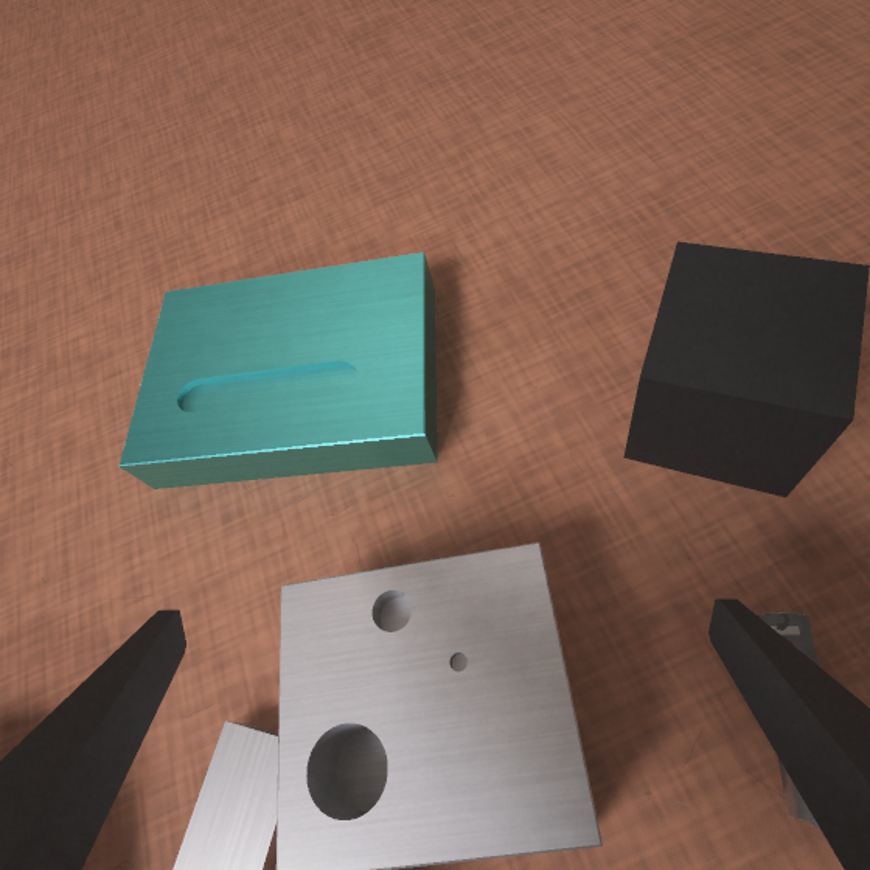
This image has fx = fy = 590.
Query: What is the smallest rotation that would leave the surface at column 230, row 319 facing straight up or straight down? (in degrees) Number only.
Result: 0
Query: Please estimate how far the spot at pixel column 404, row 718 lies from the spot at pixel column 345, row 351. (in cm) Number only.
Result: 13.3
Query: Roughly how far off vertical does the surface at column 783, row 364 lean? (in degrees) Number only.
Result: 90
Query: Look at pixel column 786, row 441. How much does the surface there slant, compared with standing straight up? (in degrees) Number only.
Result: 0
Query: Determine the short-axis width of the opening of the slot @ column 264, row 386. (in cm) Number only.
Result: 1.5
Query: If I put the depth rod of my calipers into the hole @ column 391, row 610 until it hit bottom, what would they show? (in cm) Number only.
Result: 0.9
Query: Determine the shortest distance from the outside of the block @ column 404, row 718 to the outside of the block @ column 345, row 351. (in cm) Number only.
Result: 4.9
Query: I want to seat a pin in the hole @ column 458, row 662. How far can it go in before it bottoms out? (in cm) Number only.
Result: 0.3
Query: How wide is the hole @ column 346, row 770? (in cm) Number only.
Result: 2.1
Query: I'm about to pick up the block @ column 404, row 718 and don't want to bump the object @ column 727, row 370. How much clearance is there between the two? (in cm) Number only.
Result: 5.2
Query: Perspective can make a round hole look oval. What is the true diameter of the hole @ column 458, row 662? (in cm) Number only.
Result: 0.5
